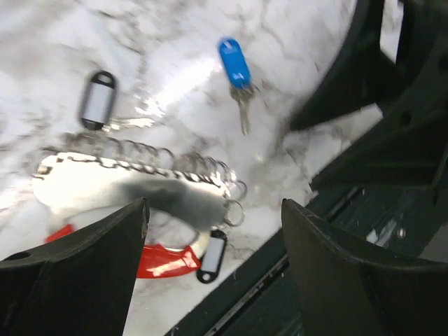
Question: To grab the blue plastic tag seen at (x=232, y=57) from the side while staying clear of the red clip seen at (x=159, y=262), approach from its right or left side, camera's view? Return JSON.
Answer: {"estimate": "right"}

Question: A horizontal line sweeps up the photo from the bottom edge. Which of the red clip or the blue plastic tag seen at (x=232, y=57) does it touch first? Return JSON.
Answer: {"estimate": "the red clip"}

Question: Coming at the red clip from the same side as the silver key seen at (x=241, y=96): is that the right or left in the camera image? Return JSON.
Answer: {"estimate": "right"}

